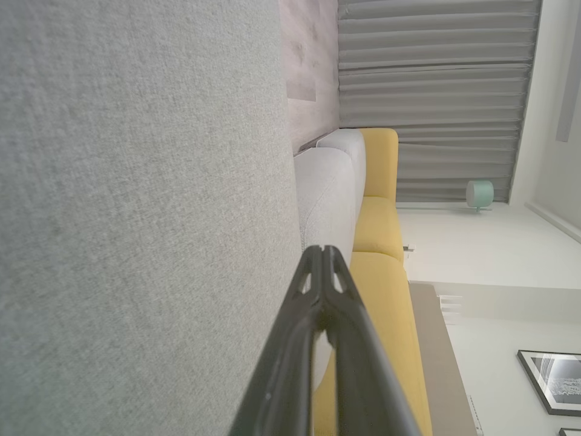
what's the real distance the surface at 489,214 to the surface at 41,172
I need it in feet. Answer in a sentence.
In the real scene, the surface at 489,214 and the surface at 41,172 are separated by 12.1 ft, point to point.
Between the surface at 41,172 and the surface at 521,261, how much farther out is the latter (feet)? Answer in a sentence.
Subtracting the depth of the surface at 41,172 from that of the surface at 521,261 gives 6.3 ft.
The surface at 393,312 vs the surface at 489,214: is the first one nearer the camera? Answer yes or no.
Yes
